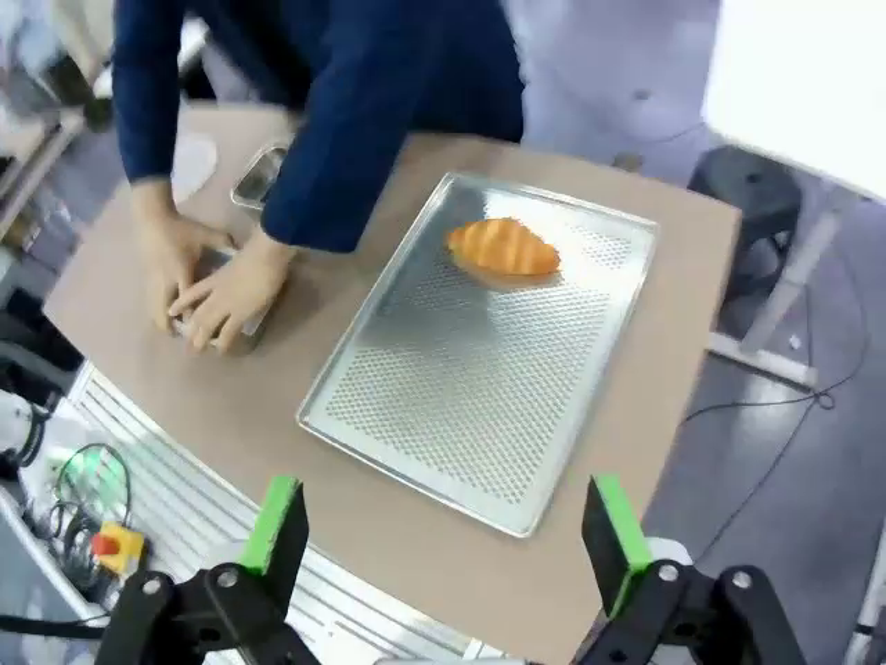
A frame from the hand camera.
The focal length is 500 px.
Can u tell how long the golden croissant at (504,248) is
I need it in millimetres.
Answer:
132 mm
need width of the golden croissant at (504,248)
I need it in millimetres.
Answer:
72 mm
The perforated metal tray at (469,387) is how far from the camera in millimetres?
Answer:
560 mm
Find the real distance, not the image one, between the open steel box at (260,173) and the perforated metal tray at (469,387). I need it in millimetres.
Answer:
512 mm
